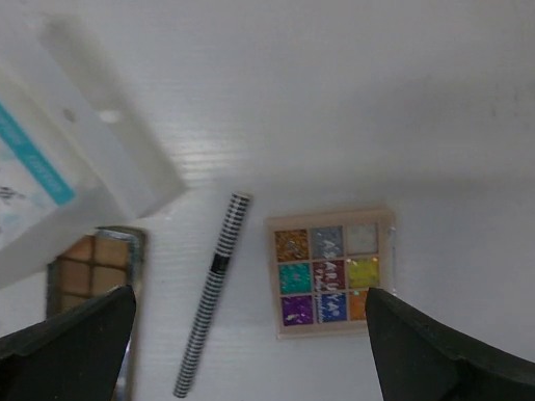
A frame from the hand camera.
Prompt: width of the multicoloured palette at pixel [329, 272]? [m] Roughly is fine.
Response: 0.07 m

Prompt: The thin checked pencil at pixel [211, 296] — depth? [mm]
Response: 232 mm

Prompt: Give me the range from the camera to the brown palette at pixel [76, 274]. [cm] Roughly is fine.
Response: 23 cm

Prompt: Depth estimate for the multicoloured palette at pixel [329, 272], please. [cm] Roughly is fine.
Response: 23 cm

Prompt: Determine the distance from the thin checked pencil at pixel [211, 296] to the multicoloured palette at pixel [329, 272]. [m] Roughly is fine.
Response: 0.07 m

